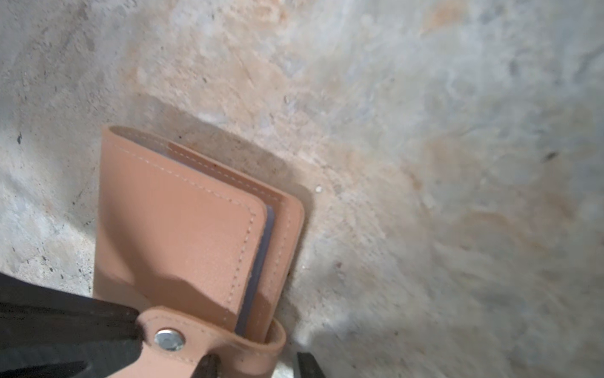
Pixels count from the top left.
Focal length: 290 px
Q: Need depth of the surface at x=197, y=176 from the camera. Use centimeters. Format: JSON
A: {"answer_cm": 8.3}
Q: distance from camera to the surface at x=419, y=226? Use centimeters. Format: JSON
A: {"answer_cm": 8.0}
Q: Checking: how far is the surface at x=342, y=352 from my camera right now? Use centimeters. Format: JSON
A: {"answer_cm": 9.1}
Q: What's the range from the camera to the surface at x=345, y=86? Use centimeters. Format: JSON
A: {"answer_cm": 8.2}
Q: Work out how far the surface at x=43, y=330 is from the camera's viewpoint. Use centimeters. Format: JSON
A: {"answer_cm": 6.4}
